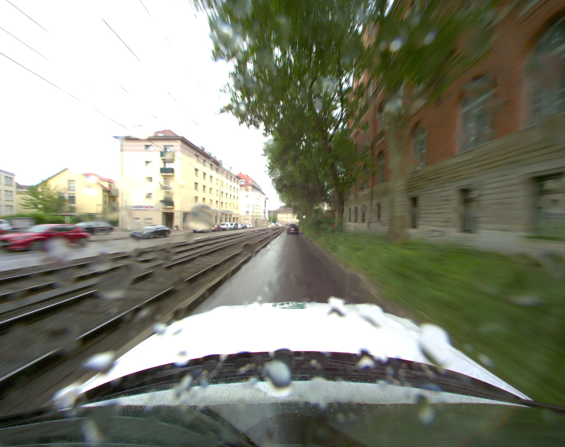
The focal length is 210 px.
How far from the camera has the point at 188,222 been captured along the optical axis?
4023cm

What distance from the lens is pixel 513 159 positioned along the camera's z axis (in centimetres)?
680

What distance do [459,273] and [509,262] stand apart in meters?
0.67

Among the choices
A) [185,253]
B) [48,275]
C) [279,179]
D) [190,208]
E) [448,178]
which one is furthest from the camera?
[190,208]

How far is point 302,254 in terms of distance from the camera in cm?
1053

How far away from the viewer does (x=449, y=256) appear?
15.3 feet

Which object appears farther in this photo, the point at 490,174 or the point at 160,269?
the point at 490,174

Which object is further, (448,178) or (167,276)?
(448,178)

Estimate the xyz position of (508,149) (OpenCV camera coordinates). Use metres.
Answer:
(7.33, -2.37, 6.97)

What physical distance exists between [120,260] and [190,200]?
33.3m

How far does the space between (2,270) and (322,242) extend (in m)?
13.4

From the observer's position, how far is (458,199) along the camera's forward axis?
934 cm

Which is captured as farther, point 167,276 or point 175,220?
point 175,220

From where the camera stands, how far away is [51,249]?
42.8 ft

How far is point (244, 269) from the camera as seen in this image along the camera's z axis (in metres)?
7.19

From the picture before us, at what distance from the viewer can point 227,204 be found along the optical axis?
62.2 meters

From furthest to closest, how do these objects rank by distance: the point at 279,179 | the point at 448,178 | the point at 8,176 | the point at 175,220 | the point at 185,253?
the point at 8,176, the point at 175,220, the point at 279,179, the point at 185,253, the point at 448,178

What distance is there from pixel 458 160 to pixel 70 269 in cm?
1542

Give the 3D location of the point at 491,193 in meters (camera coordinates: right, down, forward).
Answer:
(7.33, -1.00, 7.56)

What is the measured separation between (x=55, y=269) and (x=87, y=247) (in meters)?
9.04

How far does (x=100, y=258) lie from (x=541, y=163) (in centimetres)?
1596

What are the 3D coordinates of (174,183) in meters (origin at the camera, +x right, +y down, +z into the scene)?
(-19.24, -6.55, 36.41)

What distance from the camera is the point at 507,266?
8.60 ft
